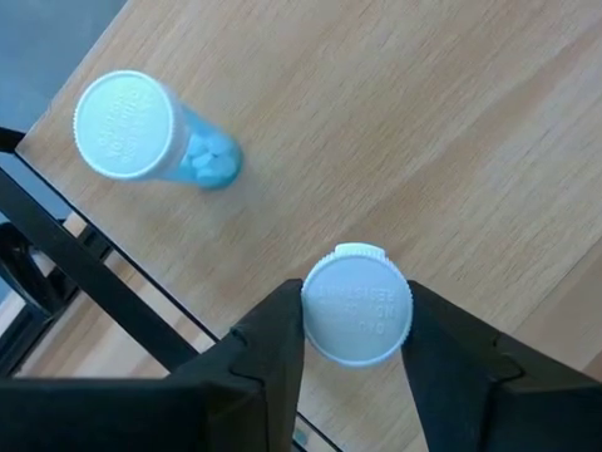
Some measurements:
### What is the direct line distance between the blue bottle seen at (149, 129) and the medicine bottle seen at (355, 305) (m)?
0.063

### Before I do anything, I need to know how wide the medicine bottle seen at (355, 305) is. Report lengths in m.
0.027

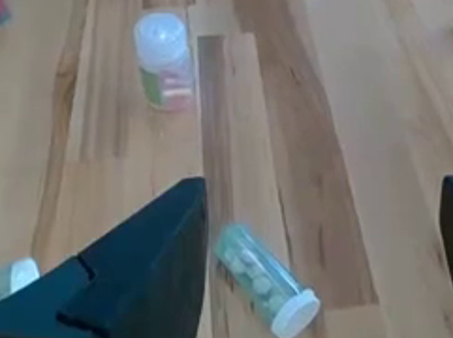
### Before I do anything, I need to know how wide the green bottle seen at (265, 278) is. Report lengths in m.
0.024

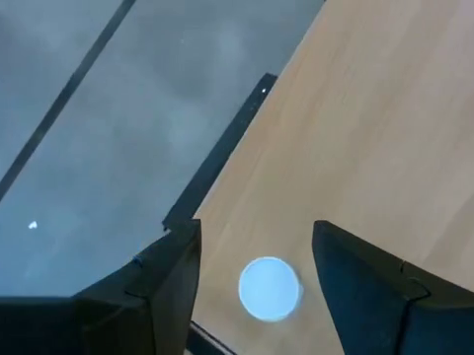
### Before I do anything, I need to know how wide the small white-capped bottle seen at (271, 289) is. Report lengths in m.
0.026

